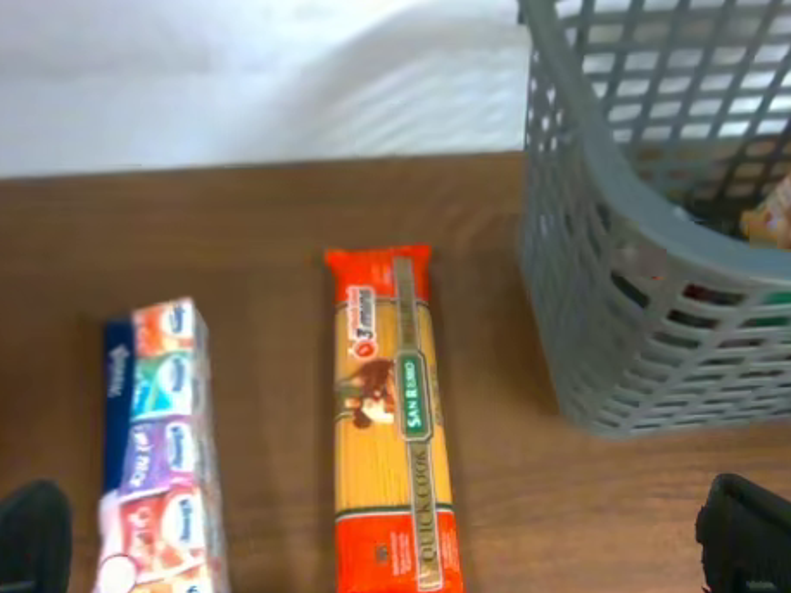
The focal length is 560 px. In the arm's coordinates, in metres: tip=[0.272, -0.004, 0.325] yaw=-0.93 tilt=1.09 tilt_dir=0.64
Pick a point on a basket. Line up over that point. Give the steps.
Basket: at (626, 346)
Where the gripper would land: below the picture
Gap right in the picture ≈ 0.117 m
Gap up in the picture ≈ 0.141 m
Picture right, in the arm's axes = (cos(yaw), sin(yaw)) = (cos(-0.93), sin(-0.93)) = (0.598, -0.802)
Picture up, in the arm's axes = (-sin(yaw), cos(yaw)) = (0.802, 0.598)
Move = gap right * picture right + gap up * picture up = 0.117 * (0.598, -0.802) + 0.141 * (0.802, 0.598) = (0.183, -0.010) m
Target = tip + move = (0.272, -0.004) + (0.183, -0.010) = (0.455, -0.014) m
Distance to move = sqrt(0.183^2 + (-0.010)^2) = 0.183 m
Lined up before the move (within 0.02 m)? 0.183 >= 0.02, so no
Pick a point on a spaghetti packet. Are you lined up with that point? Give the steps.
Spaghetti packet: at (398, 431)
Where the gripper would land: below the picture
Gap right in the picture ≈ -0.013 m
Gap up in the picture ≈ 0.150 m
Picture right, in the arm's axes = (cos(yaw), sin(yaw)) = (cos(-0.93), sin(-0.93)) = (0.598, -0.802)
Picture up, in the arm's axes = (-sin(yaw), cos(yaw)) = (0.802, 0.598)
Move = gap right * picture right + gap up * picture up = -0.013 * (0.598, -0.802) + 0.150 * (0.802, 0.598) = (0.113, 0.100) m
Target = tip + move = (0.272, -0.004) + (0.113, 0.100) = (0.385, 0.096) m
Distance to move = sqrt(0.113^2 + 0.100^2) = 0.151 m
Lined up (within 0.02 m)? 0.151 >= 0.02, so no
